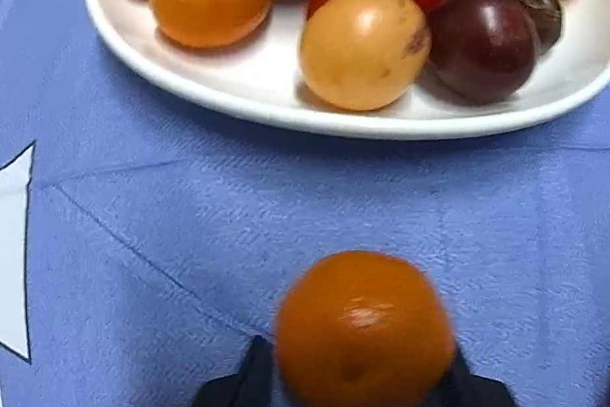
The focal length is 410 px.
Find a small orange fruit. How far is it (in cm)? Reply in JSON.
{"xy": [366, 342], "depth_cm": 9.1}
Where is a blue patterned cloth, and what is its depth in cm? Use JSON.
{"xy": [55, 244], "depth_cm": 12.6}
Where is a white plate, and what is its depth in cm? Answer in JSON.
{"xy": [253, 80], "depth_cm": 13.4}
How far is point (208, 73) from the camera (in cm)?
12.9
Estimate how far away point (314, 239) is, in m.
0.135
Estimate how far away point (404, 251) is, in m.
0.136
